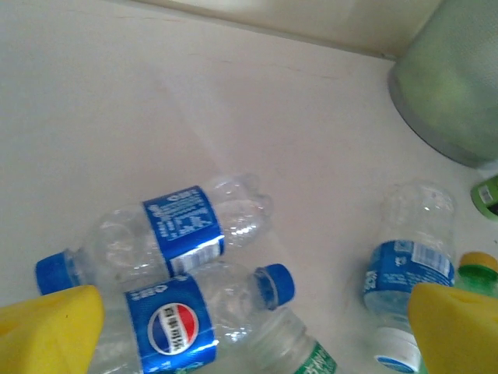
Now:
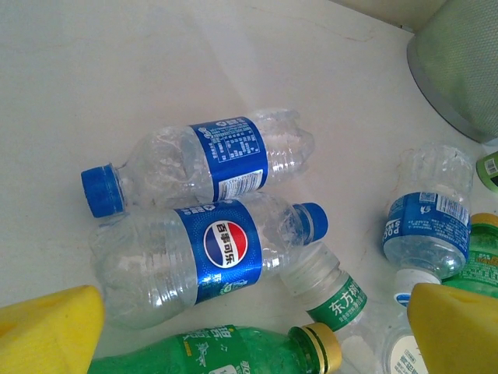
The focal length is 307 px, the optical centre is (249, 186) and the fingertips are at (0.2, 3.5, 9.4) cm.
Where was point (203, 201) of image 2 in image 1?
[159, 279]
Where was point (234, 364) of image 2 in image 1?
out of view
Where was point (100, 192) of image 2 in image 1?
[52, 282]
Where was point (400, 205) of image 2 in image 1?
[377, 255]
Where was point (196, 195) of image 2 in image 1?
[150, 275]
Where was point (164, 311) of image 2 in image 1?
out of view
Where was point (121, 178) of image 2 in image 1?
[76, 263]
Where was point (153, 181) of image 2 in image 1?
[105, 266]
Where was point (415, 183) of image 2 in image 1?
[394, 229]
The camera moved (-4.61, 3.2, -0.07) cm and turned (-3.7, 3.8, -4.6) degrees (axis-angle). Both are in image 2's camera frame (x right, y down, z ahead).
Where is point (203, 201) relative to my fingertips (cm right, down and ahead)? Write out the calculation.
In image 1: (159, 279)
Lens distortion: small
Corrected for the turn = (159, 279) rotated by (3.7, -3.8, 4.6) degrees = (132, 251)
Disparity in x = 132 − 203 = -71 px
Pixels from centre = 132 − 249 = -117 px
Depth = (focal length × move right − pixels from centre × move ahead) / disparity = (307 × (-4.61) − (-117) × (-0.07)) / (-71) = (-1415.27 − 8.19) / (-71) = -1423.46 / (-71) = 20.0 cm
Right of the camera = (x − centre x) × depth / focal length = (203 − 249) × 20.0 / 307 = -3.0 cm
Down from the camera = (y − centre y) × depth / focal length = (201 − 186) × 20.0 / 307 = 1.0 cm
Offset = (right, down, depth) − fingertips = (-3.0, 1.0, 20.0) − (0.2, 3.5, 9.4) = (-3.2, -2.5, 10.6) cm
Would the fingertips close on that exact spot? no
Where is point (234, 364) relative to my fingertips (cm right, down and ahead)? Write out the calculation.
In image 1: out of view, so can't triangulate
Depth by eye ≈ 14.7 cm
Right of the camera = (x − centre x) × depth / focal length = (234 − 249) × 14.7 / 307 = -0.7 cm
Down from the camera = (y − centre y) × depth / focal length = (364 − 186) × 14.7 / 307 = 8.5 cm
Offset = (right, down, depth) − fingertips = (-0.7, 8.5, 14.7) − (0.2, 3.5, 9.4) = (-0.9, 5.0, 5.3) cm
Would the fingertips close on that exact spot? no
